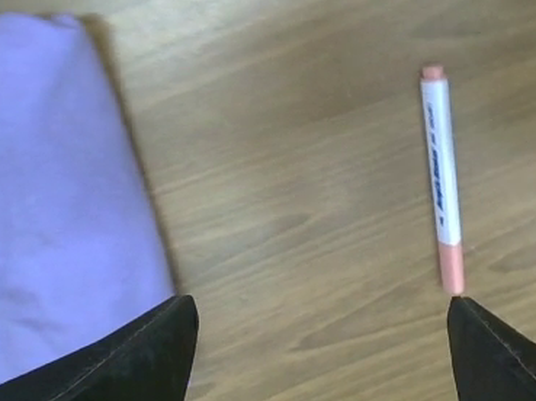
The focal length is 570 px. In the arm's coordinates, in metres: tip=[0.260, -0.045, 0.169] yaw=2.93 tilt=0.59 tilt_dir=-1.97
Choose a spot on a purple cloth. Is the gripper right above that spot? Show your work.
Purple cloth: pixel (19, 250)
Where the gripper would land: (296, 187)
Gap right in the picture ~ -0.126 m
Gap up in the picture ~ -0.017 m
Picture right, in the arm's axes = (cos(yaw), sin(yaw)) = (cos(2.93), sin(2.93)) = (-0.978, 0.210)
Picture up, in the arm's axes = (-sin(yaw), cos(yaw)) = (-0.210, -0.978)
Move = gap right * picture right + gap up * picture up = -0.126 * (-0.978, 0.210) + (-0.017) * (-0.210, -0.978) = (0.127, -0.010) m
Target = tip + move = (0.260, -0.045) + (0.127, -0.010) = (0.387, -0.055) m
Length of the move = sqrt(0.127**2 + (-0.010)**2) = 0.127 m
Lined up (within 0.02 m)? 0.127 >= 0.02, so no
